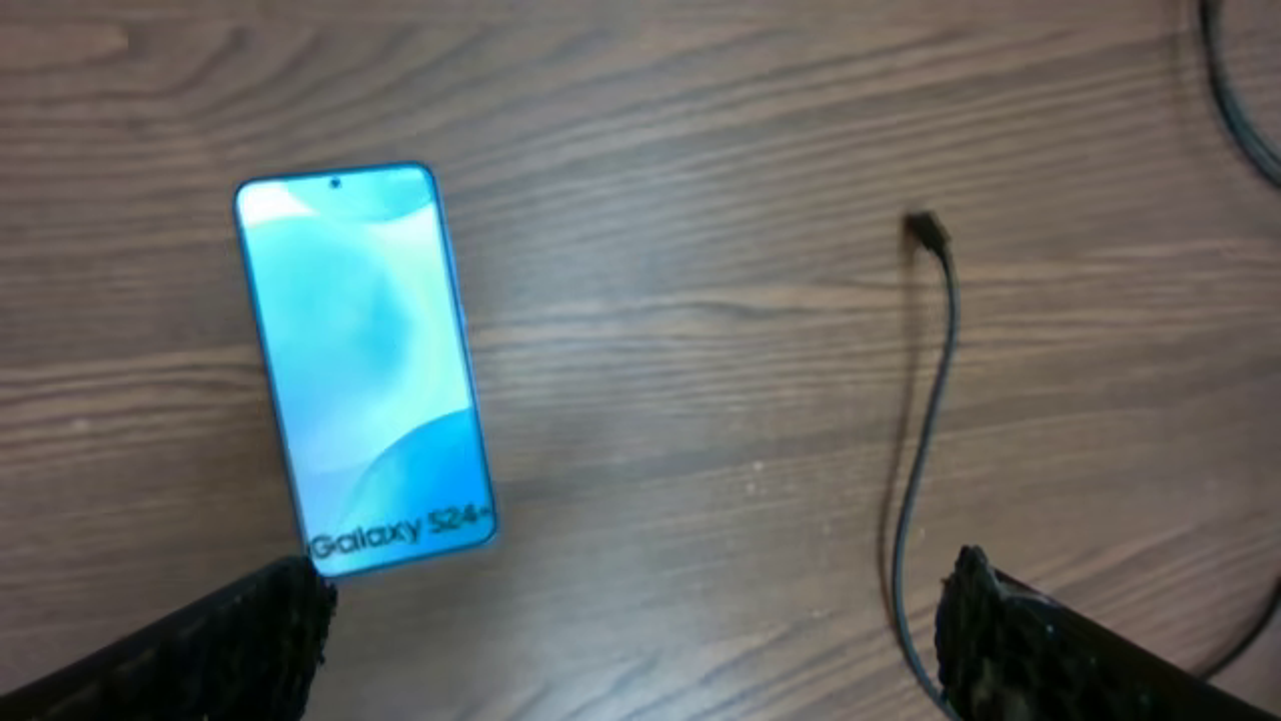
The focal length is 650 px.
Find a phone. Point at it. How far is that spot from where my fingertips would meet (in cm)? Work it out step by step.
Where the fingertips would meet: pixel (635, 591), depth ≈ 9.5 cm
Phone: pixel (345, 237), depth ≈ 25.7 cm
Forward = object depth − fingertip depth = 25.7 − 9.5 = 16.2 cm
Right of the fingertips ≈ -11.7 cm
Down from the fingertips ≈ -8.3 cm
Total distance = √(forward² + right² + down²) = √(16.2² + (-11.7)² + (-8.3)²) = 21.6 cm
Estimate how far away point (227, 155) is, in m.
0.255
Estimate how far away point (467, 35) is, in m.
0.274
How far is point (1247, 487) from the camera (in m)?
0.387
